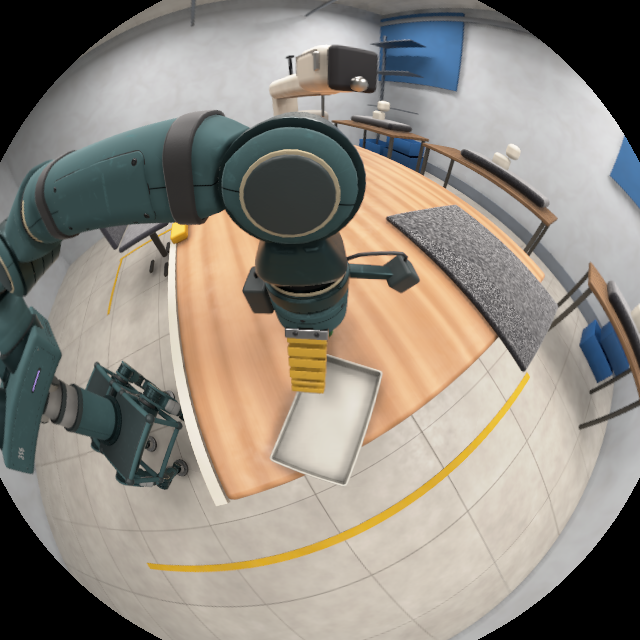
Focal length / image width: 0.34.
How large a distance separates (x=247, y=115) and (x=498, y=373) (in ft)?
14.379

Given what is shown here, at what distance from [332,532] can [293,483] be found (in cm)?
32.3

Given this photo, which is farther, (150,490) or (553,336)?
(553,336)

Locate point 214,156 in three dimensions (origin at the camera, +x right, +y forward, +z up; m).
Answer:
(-0.045, 0.066, 0.070)

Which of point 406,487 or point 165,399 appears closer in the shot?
point 165,399

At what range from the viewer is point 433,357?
304 millimetres

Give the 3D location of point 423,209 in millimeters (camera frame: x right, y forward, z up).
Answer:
(300, 517, 321)

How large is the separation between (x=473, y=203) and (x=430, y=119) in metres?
1.619

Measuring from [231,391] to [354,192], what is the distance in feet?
0.964

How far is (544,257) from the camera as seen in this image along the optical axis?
5.228 ft

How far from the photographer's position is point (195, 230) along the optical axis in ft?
1.663

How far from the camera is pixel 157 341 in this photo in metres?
1.178

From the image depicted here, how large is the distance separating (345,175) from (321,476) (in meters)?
0.288

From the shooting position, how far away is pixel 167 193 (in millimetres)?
74

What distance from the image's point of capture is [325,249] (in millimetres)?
116

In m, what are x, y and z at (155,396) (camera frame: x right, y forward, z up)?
(-0.613, 0.601, -0.285)

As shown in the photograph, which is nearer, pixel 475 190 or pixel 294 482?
pixel 294 482

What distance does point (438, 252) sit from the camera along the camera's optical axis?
0.414 meters

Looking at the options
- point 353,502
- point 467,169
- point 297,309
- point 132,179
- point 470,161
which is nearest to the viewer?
point 132,179

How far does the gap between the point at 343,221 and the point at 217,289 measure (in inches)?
13.90

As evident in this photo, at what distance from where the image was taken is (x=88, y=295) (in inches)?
58.32

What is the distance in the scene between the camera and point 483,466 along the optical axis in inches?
29.03

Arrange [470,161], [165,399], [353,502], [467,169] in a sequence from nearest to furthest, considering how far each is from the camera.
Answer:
[165,399] → [353,502] → [470,161] → [467,169]
